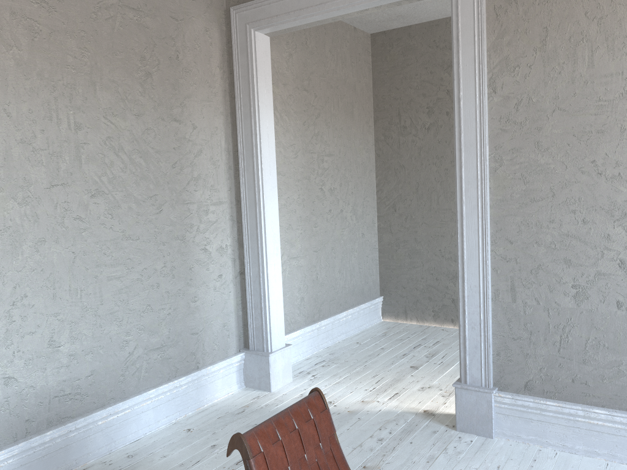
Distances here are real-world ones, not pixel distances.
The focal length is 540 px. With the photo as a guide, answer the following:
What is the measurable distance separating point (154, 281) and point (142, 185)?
0.65 meters

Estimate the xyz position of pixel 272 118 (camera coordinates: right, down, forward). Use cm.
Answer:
(-51, -91, 423)

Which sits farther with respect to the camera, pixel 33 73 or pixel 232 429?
pixel 232 429

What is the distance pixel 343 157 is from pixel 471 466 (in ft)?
11.4

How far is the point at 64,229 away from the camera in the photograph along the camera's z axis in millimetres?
3112

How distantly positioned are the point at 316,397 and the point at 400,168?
4155mm

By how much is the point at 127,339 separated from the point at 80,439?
0.62m

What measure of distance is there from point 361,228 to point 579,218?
321 centimetres

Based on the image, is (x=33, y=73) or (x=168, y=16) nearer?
(x=33, y=73)

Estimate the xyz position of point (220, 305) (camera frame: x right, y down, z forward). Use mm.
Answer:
(-895, 545, 4176)

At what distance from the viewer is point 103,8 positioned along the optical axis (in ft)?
10.9

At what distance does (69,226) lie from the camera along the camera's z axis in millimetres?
3137

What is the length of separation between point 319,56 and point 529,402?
3.68 meters

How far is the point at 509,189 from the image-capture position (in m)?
3.17

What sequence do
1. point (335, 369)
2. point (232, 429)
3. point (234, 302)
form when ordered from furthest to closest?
point (335, 369), point (234, 302), point (232, 429)

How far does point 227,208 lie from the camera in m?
4.23

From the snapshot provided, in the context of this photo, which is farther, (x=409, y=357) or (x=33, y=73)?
(x=409, y=357)

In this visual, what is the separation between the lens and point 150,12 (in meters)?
3.61

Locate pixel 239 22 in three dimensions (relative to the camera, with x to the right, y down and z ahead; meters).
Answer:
(-0.74, -1.60, 4.10)

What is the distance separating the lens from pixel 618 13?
280 cm

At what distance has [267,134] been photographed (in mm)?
4192

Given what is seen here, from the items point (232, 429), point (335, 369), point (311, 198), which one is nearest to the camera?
point (232, 429)

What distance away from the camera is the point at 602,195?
2.91 metres
